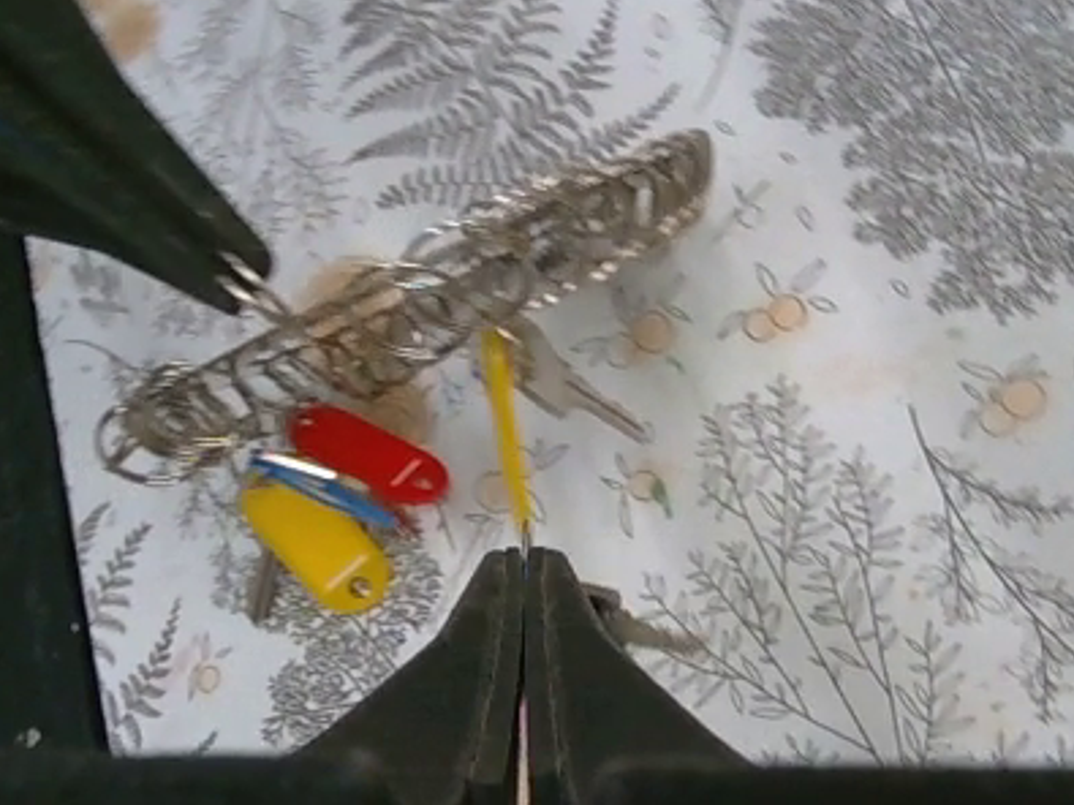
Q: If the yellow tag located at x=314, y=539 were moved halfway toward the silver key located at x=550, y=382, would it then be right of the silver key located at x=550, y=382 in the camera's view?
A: no
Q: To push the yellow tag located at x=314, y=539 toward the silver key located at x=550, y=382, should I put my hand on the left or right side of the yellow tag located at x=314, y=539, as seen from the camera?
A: left
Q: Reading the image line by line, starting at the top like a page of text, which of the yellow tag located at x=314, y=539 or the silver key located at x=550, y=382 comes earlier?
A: the silver key
